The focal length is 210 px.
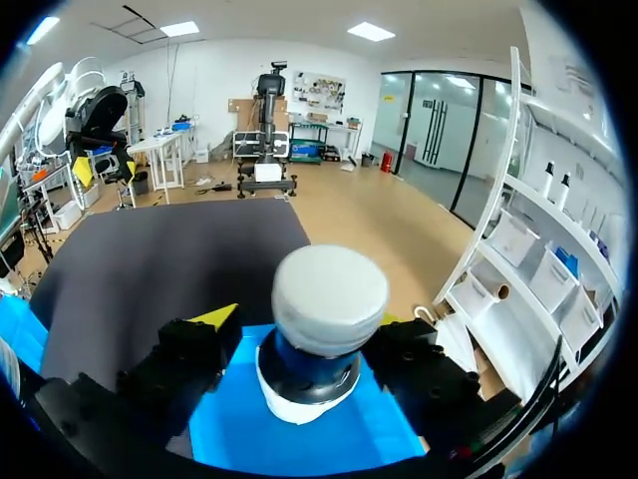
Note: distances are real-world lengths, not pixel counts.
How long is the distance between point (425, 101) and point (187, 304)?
164.84 inches

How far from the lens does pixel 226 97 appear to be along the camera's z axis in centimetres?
305.4

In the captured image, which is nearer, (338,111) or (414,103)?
(414,103)

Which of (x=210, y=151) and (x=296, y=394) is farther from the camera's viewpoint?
(x=210, y=151)

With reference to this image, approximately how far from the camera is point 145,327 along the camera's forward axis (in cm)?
21.0

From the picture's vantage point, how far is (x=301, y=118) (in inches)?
146.27

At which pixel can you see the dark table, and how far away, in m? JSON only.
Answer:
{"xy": [151, 250], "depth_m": 0.339}

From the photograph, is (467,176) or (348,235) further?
(467,176)

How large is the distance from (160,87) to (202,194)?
2655 mm

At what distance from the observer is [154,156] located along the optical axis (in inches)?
79.76

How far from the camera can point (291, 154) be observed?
3.662 meters

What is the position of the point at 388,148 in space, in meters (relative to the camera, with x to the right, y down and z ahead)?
(1.709, -1.798, 3.960)

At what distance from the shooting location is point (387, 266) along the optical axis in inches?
62.72

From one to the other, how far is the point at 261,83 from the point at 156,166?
1.671 metres

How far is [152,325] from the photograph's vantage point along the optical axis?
21.7cm

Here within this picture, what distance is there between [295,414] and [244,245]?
335 millimetres

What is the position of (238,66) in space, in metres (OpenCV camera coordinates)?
(-1.234, -3.019, 2.769)

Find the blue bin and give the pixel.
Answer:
(300, 443)

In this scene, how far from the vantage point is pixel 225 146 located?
3.410 m

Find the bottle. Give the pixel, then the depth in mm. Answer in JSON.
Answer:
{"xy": [329, 295], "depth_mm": 59}
